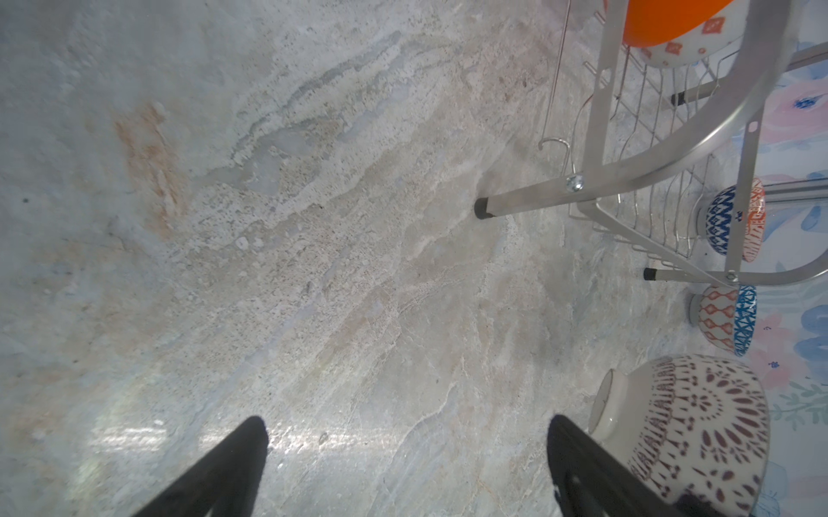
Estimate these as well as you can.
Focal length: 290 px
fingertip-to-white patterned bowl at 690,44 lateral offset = right: 0.196 m
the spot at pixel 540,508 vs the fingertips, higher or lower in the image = lower
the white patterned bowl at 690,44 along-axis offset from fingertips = 0.177 m
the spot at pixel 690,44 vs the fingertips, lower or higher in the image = higher
